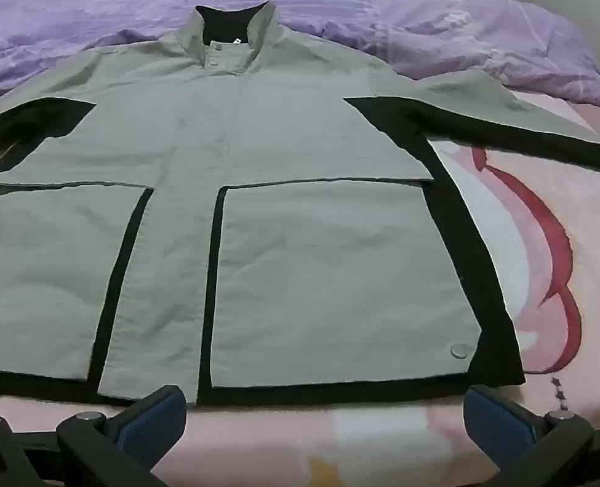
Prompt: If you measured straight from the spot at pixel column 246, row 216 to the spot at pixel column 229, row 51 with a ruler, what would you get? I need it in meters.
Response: About 0.445 m.

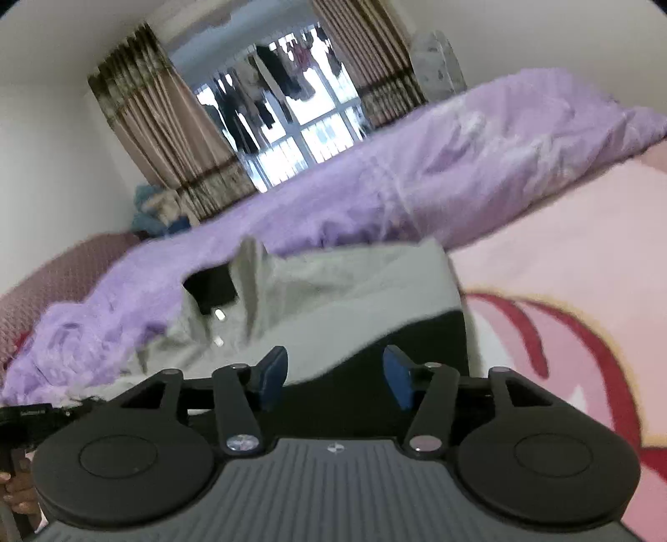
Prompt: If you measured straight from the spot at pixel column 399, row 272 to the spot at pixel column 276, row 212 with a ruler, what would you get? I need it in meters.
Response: About 0.335 m.

